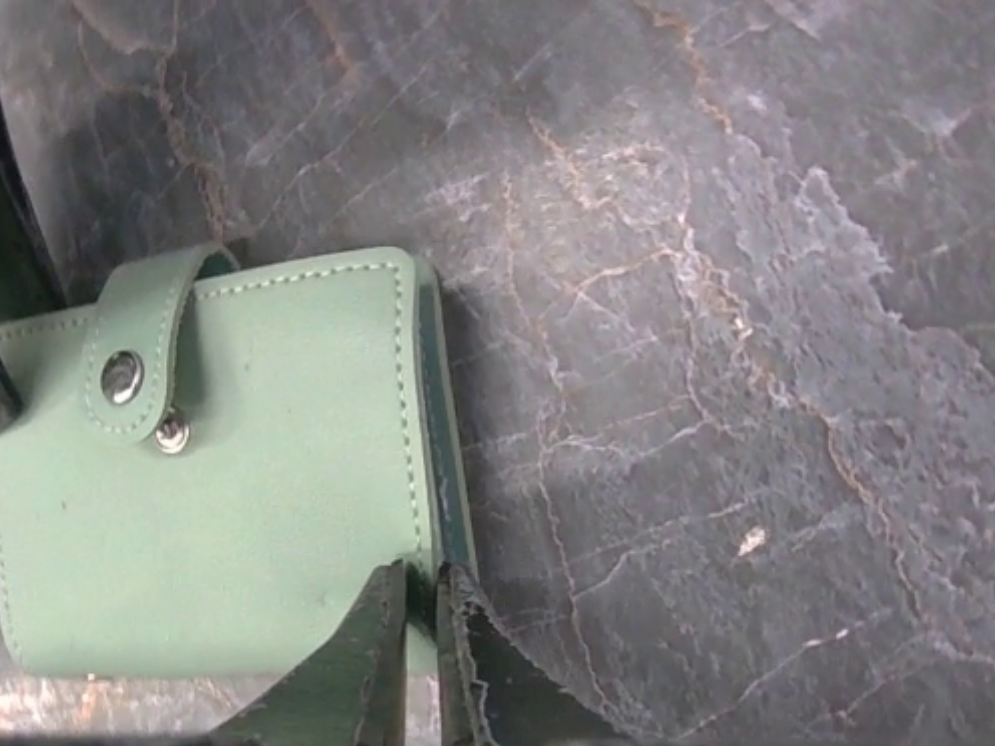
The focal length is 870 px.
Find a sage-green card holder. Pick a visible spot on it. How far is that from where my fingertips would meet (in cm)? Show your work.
Where the fingertips would meet: pixel (421, 582), depth: about 15.0 cm
Sage-green card holder: pixel (219, 470), depth: about 16.2 cm
Forward = object depth - fingertip depth = 16.2 - 15.0 = 1.2 cm
Right of the fingertips: about -3.8 cm
Down from the fingertips: about -1.9 cm
Total distance = sqrt(forward^2 + right^2 + down^2) = sqrt(1.2^2 + (-3.8)^2 + (-1.9)^2) = 4.4 cm
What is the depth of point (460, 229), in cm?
16.0
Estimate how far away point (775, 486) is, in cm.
14.3
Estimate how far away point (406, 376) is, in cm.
14.8
